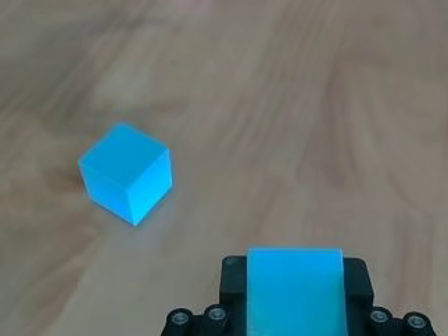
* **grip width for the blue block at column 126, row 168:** 4.1 cm
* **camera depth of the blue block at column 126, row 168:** 25.1 cm
